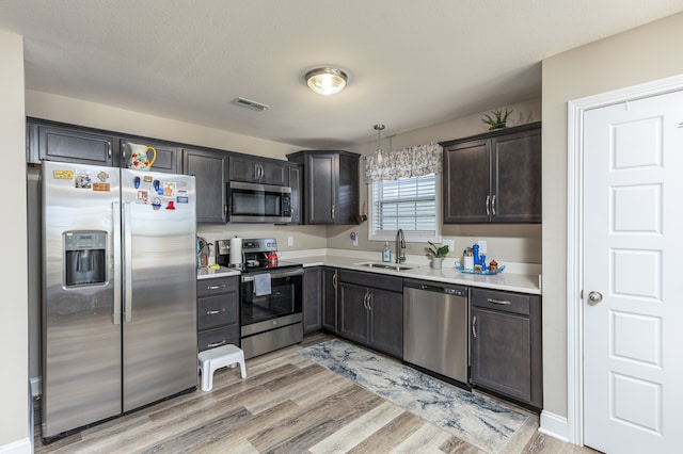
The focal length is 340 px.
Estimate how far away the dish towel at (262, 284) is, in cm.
335.5
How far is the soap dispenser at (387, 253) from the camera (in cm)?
399.6
